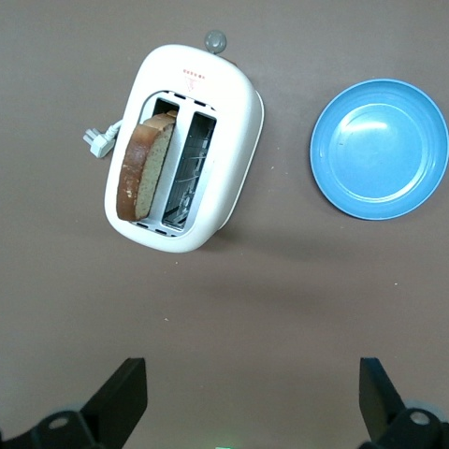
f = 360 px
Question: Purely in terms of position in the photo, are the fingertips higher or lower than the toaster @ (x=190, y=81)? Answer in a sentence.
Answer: In the photo, the fingertips appear lower than the toaster @ (x=190, y=81).

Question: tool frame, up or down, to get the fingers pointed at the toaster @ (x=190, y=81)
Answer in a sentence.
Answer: In the tool frame, the vertical direction toward the toaster @ (x=190, y=81) is up.

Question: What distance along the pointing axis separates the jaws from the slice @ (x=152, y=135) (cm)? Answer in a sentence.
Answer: The slice @ (x=152, y=135) lies ahead of the gripper tips, along the gripper axis, by 18.1 cm.

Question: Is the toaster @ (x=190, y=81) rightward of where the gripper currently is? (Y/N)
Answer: N.

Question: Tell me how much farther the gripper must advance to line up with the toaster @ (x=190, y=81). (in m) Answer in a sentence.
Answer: Projected onto the approach axis, the distance from the fingertips to the toaster @ (x=190, y=81) comes to 0.225 m.

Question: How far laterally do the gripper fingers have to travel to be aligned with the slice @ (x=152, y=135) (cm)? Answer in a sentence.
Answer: To line the gripper up with the slice @ (x=152, y=135), it needs to move 10.5 cm to the left.

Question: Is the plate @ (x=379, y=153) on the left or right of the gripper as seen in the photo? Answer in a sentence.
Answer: The plate @ (x=379, y=153) is positioned to the gripper's right.

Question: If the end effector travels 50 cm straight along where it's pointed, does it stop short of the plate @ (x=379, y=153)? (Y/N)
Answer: N.

